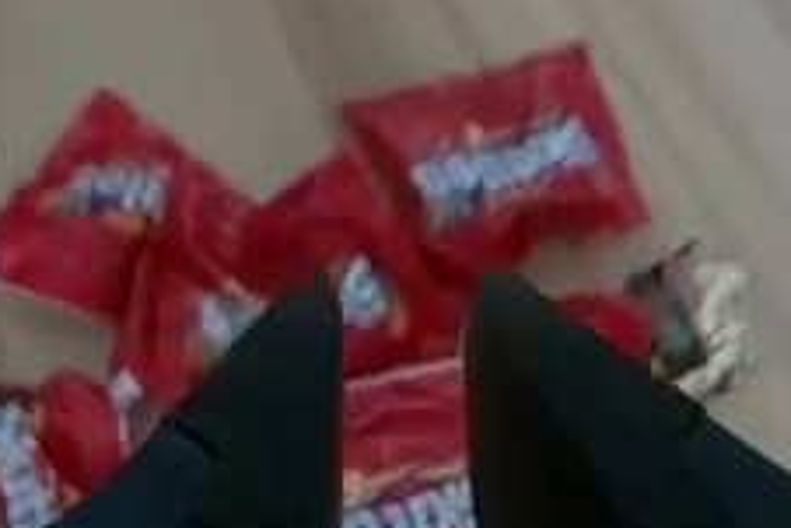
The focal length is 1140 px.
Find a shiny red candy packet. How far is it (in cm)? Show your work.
Location: (323, 229)
Edge pixels: (288, 187), (403, 367)
Span in pixels = sqrt((403 - 288)^2 + (367 - 187)^2) = 214 px
Actual span: about 5.4 cm
Depth = focal length * actual span / span in pixels = 1140 * 5.4 / 214 = 28.8 cm
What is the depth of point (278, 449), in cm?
7.0
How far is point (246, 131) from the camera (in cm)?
33.4
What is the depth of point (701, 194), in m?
0.33
